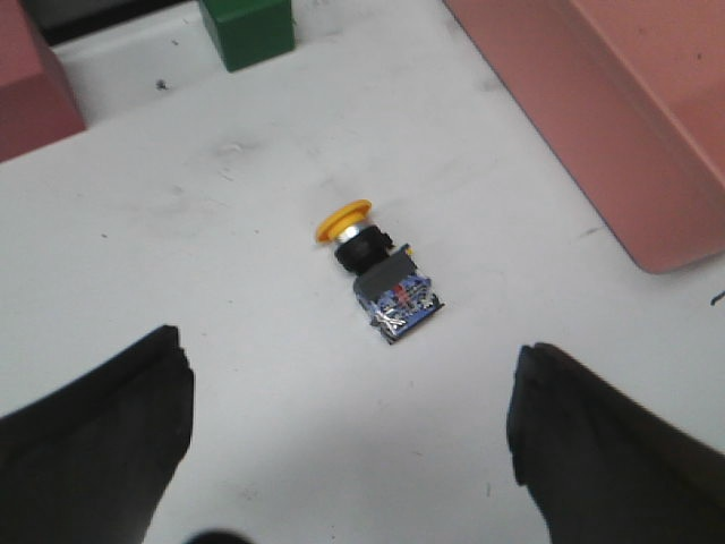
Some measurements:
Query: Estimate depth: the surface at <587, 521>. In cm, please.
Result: 8.8
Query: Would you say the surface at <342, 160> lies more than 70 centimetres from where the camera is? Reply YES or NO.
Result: NO
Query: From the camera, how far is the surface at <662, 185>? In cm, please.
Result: 27.5
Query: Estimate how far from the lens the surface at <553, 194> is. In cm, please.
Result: 34.5
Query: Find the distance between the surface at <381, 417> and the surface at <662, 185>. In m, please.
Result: 0.184
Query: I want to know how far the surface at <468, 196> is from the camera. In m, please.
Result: 0.343
